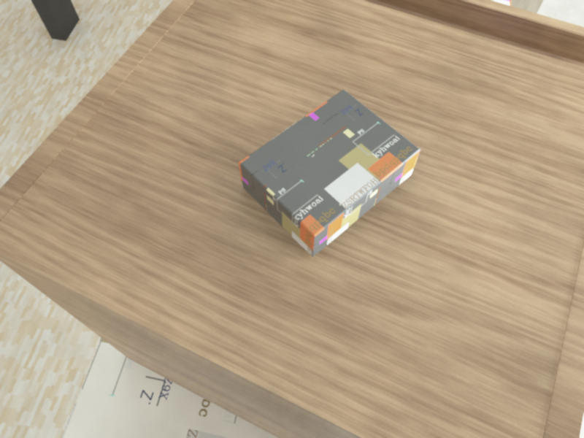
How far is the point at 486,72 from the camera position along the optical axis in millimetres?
372

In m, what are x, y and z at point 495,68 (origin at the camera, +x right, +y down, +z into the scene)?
(0.159, -0.118, 0.374)

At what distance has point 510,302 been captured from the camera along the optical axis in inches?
11.12

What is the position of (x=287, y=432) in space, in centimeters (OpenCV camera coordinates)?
(-0.4, 19.1, 42.8)

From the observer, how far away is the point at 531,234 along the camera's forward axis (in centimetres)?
30.4

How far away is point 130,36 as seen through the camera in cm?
174.2

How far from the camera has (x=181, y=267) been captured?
11.52 inches

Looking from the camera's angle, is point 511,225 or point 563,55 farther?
point 563,55

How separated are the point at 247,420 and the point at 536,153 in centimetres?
41.8

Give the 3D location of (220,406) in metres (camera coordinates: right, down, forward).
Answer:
(-0.083, 0.220, 0.561)

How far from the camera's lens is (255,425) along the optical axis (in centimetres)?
55.2

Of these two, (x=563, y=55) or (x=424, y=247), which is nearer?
(x=424, y=247)

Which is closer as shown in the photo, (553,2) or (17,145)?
(553,2)

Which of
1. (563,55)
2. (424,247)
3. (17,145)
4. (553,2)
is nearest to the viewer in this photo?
(424,247)

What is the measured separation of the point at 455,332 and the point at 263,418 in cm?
22.4

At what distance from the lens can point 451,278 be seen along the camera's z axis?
0.290 metres

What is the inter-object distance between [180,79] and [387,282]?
0.218m

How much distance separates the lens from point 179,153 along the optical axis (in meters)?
0.334

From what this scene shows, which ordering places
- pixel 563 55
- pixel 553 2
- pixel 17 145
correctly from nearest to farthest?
pixel 563 55 < pixel 553 2 < pixel 17 145

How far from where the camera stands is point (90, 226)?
0.306 metres

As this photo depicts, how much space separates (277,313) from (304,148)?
103 mm

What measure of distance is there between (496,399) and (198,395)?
15.58 inches

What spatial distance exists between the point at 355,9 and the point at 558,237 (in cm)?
24.6
